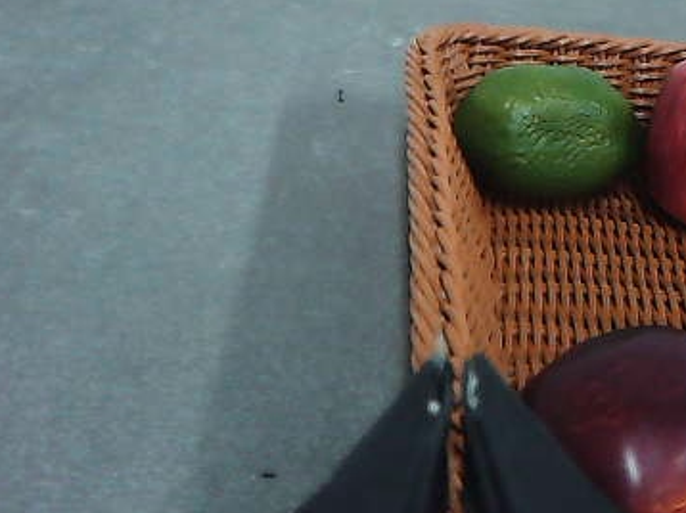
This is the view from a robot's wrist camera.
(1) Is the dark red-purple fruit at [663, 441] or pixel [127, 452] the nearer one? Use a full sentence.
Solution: Comparing how far the dark red-purple fruit at [663, 441] and pixel [127, 452] are from the camera, the nearer is the dark red-purple fruit at [663, 441].
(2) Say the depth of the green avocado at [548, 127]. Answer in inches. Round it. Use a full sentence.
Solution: From the viewpoint of this photo, the green avocado at [548, 127] is 13 inches away.
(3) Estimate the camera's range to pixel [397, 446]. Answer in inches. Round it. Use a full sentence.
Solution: Judging by eye, pixel [397, 446] is 4 inches from the camera.
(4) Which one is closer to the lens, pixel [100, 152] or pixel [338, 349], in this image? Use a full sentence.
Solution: Of pixel [100, 152] and pixel [338, 349], the one in front from the camera's view is pixel [338, 349].
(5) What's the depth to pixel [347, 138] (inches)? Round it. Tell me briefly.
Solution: The picture puts pixel [347, 138] at a depth of 17 inches.
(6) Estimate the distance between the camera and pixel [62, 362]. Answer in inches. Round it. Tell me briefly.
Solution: The range from the camera to pixel [62, 362] is 12 inches.
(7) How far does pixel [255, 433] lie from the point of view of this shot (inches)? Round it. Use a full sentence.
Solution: From where the picture was taken, pixel [255, 433] is about 11 inches away.
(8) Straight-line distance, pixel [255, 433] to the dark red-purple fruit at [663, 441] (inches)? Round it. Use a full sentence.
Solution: A straight line from pixel [255, 433] to the dark red-purple fruit at [663, 441] would be 5 inches long.
